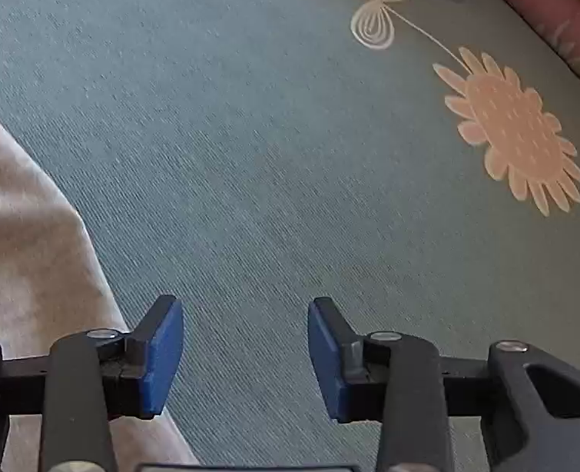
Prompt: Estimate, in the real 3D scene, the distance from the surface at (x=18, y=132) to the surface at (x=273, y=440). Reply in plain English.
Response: That's roughly 17.3 cm.

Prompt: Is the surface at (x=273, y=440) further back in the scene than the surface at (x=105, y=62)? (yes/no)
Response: No.

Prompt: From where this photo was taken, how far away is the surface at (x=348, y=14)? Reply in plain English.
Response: Maybe 39.7 cm.

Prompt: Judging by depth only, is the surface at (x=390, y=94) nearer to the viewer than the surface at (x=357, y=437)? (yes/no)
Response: No.

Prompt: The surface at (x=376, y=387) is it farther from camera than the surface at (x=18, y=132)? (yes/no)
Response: No.

